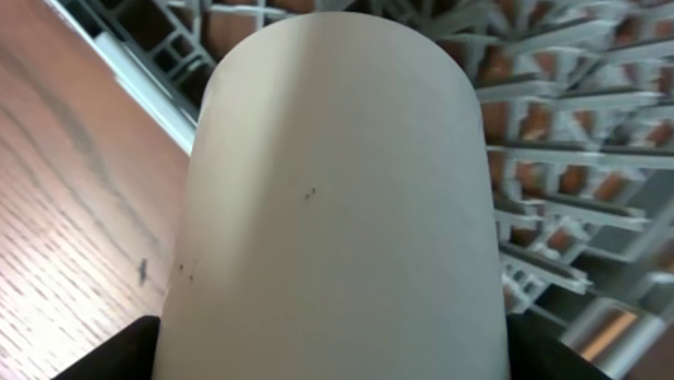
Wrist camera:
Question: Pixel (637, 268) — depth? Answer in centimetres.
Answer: 33.3 cm

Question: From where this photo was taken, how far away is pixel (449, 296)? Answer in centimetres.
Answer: 7.6 cm

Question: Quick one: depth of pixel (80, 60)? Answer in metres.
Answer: 0.287 m

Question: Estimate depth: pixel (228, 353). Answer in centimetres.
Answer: 6.9 cm

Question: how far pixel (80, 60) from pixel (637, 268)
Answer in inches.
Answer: 15.1 in

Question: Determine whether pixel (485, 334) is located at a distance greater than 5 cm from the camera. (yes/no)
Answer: yes

